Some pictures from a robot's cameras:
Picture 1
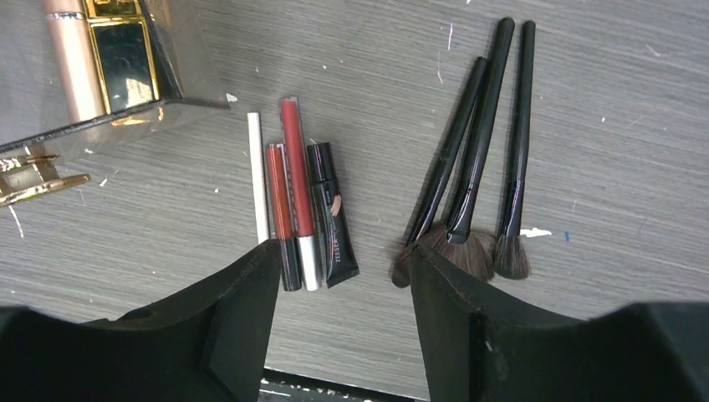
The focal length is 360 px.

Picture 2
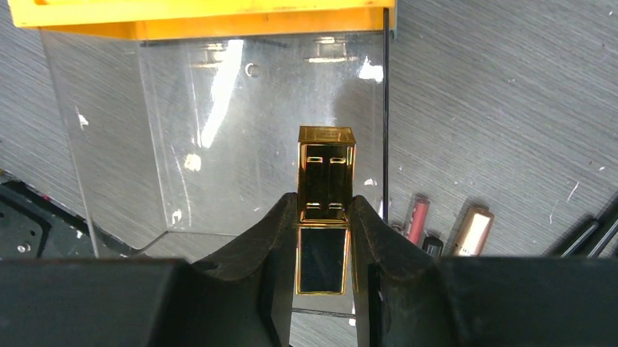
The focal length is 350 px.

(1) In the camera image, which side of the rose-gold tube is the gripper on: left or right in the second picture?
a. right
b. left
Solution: b
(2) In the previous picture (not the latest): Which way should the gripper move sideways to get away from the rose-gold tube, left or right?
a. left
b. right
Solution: b
